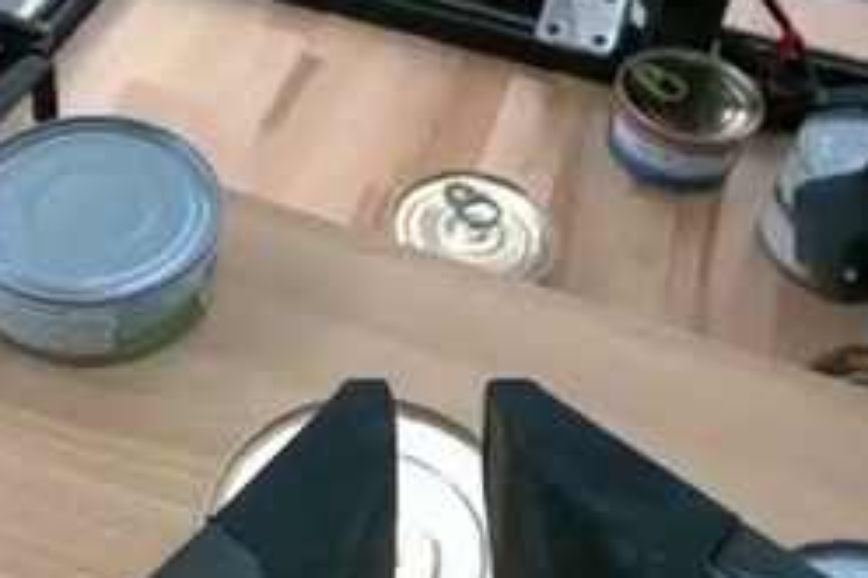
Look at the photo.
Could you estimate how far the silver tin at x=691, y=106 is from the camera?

Roughly 0.666 metres.

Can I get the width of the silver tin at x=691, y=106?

That'd be about 0.086 metres.

